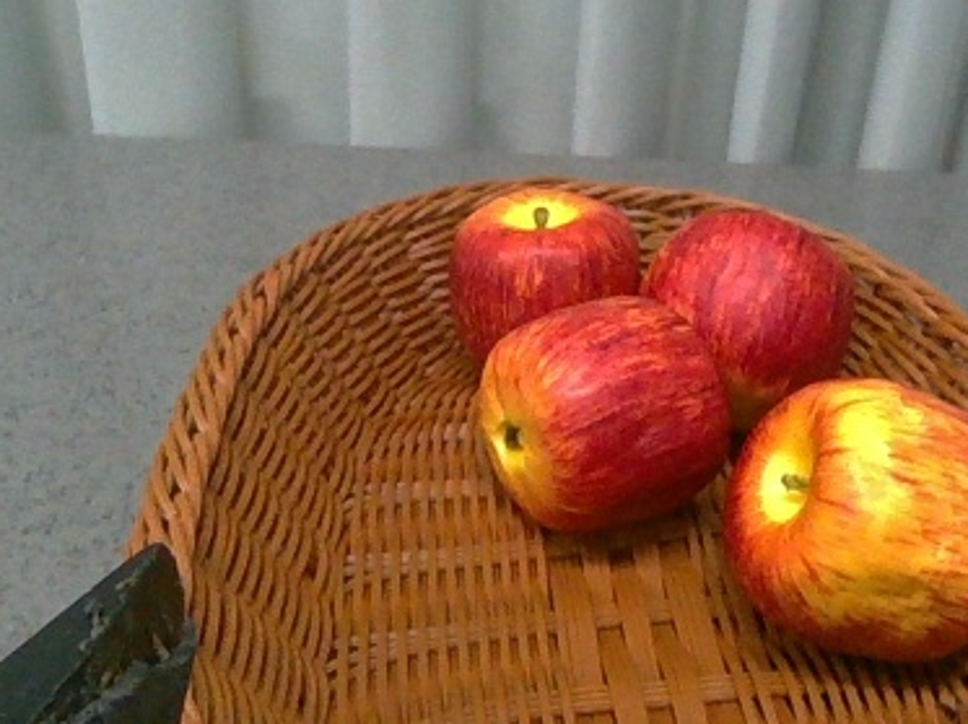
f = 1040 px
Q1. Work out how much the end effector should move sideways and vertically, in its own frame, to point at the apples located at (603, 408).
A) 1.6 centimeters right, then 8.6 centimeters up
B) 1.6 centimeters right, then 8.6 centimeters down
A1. B)

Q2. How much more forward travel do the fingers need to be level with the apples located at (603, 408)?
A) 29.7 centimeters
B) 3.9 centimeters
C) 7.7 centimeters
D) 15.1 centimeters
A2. D)

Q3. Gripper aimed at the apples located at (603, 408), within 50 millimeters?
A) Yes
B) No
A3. B)

